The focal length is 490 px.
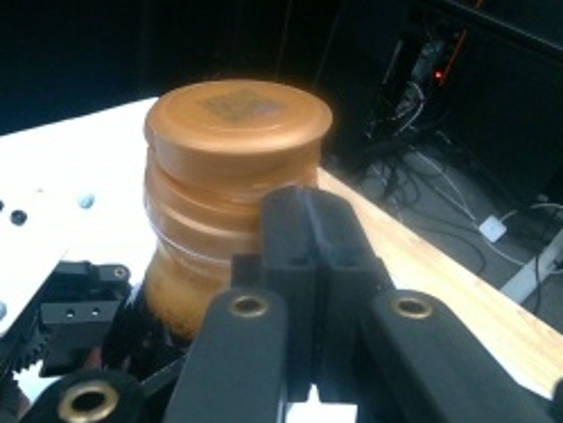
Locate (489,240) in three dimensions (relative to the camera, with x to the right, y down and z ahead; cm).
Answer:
(69.0, 9.8, 166.0)

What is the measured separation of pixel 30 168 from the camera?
0.442 metres

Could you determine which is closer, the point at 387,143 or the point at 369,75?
the point at 369,75

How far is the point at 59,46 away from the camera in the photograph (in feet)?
3.333

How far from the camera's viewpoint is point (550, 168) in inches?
62.34

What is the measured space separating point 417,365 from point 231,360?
0.023 metres

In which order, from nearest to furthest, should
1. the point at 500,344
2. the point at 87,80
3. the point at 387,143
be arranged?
the point at 500,344, the point at 87,80, the point at 387,143

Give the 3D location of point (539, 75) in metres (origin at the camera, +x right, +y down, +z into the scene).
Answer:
(0.807, -0.426, 1.572)

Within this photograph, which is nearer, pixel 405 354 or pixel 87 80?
pixel 405 354

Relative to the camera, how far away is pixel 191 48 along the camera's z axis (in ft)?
4.211

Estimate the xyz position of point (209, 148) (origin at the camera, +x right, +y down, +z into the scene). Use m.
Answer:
(-0.014, -0.012, 0.095)

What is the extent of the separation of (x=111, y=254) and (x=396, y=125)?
1587 mm

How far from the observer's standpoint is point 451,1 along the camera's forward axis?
1.007 meters

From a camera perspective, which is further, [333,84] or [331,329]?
[333,84]

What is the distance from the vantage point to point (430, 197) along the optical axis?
178.3 centimetres

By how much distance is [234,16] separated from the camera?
1261 mm

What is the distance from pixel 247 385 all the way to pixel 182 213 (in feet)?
0.174

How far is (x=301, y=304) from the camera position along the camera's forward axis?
8.1 cm

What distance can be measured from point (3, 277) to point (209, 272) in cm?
5.4

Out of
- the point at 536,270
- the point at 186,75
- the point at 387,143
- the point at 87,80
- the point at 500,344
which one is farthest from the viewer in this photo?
the point at 387,143

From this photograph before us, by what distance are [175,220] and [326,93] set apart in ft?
4.549

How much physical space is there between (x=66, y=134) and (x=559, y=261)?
153.5cm

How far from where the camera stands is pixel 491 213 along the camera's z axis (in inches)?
67.24
